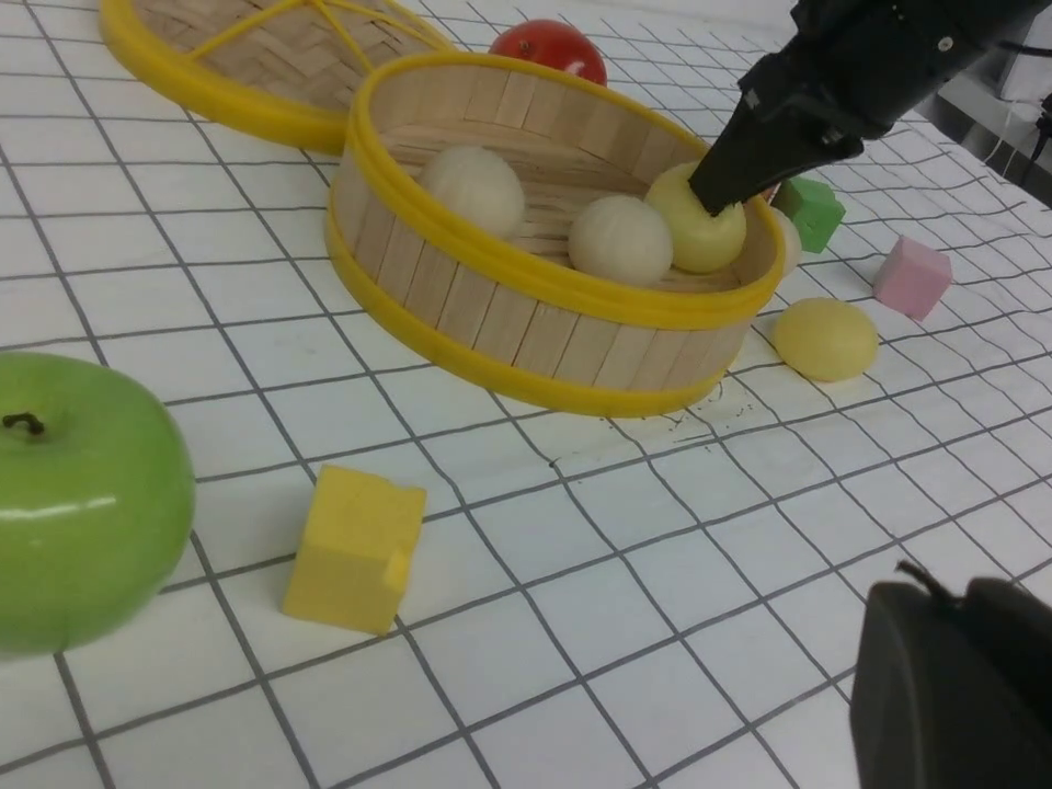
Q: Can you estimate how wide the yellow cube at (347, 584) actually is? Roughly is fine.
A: roughly 0.03 meters
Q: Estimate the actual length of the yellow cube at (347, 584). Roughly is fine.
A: roughly 0.05 meters
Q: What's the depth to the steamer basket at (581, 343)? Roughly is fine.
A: roughly 0.41 meters
